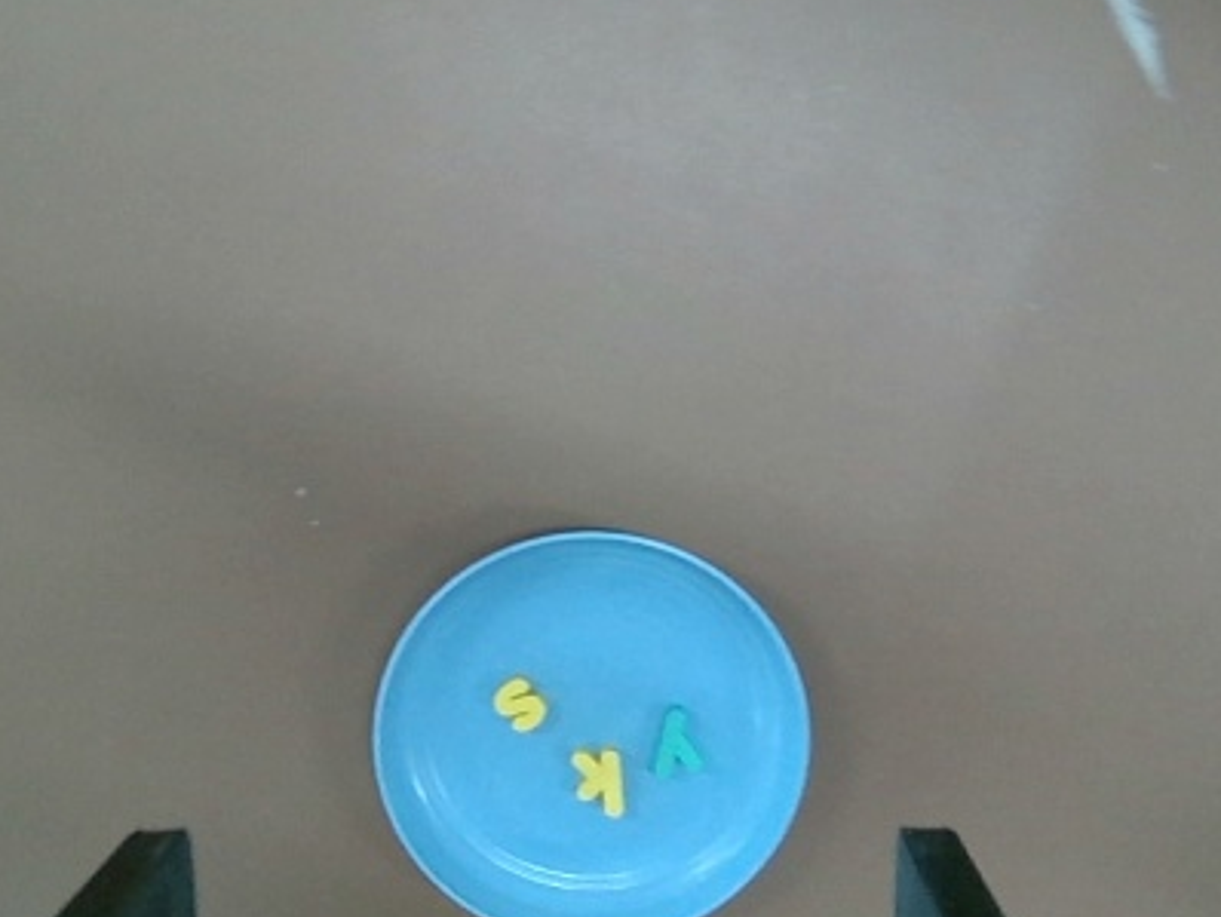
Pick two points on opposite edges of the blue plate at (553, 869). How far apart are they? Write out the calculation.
Physical size: about 19.9 cm
Edge pixels: (372, 739), (811, 739)
Size in the image = 811 - 372 = 439 px
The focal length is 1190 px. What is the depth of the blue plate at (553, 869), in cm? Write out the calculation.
Depth = focal length * physical size / size in the image = 1190 * 19.9 / 439 = 53.9 cm
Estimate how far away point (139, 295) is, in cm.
53.5
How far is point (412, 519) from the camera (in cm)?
55.0
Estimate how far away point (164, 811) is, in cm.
56.6
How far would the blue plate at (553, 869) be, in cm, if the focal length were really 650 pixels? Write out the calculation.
Depth = focal length * physical size / size in the image = 650 * 19.9 / 439 = 29.5 cm
